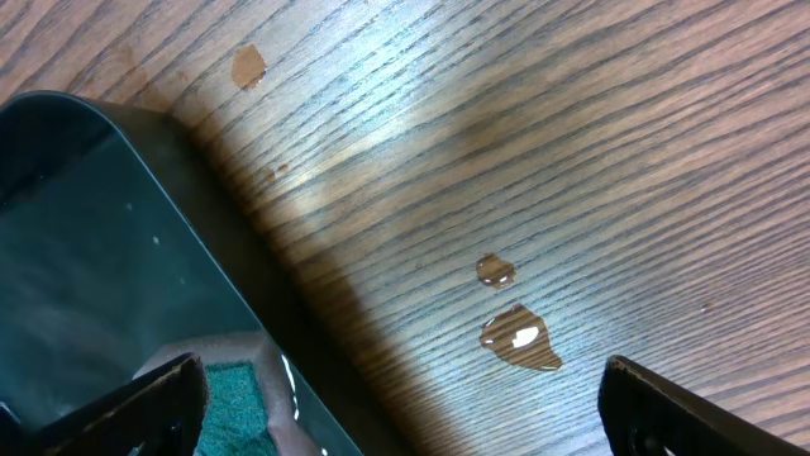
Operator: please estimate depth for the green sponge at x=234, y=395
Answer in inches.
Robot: In this image, the depth of the green sponge at x=234, y=395 is roughly 6.3 inches.
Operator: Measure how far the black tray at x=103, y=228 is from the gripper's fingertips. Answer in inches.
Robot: The black tray at x=103, y=228 is located 6.0 inches from the end effector's fingertips.
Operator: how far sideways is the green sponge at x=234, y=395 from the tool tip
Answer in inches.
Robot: To line the gripper up with the green sponge at x=234, y=395, it needs to move 2.6 inches left.
